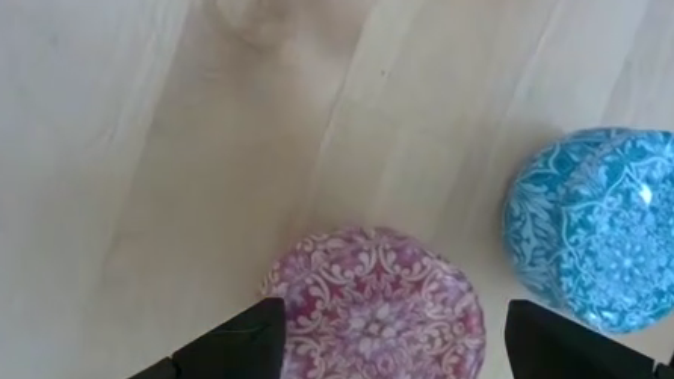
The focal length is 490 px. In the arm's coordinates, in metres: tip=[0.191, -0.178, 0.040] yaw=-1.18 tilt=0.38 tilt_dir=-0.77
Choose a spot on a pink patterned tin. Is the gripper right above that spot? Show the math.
Pink patterned tin: pixel (375, 342)
Where the gripper would land: (383, 311)
Error right in the image: about -0.002 m
Error up in the image: about -0.007 m
Image right, in the arm's axes = (cos(yaw), sin(yaw)) = (cos(-1.18), sin(-1.18)) = (0.381, -0.925)
Image up, in the arm's axes = (-sin(yaw), cos(yaw)) = (0.925, 0.381)
Move = error right * image right + error up * image up = -0.002 * (0.381, -0.925) + (-0.007) * (0.925, 0.381) = (-0.007, -0.001) m
Target = tip + move = (0.191, -0.178) + (-0.007, -0.001) = (0.184, -0.179) m
Length of the move = sqrt((-0.007)^2 + (-0.001)^2) = 0.007 m
Lined up (within 0.02 m)? 0.007 < 0.02, so yes
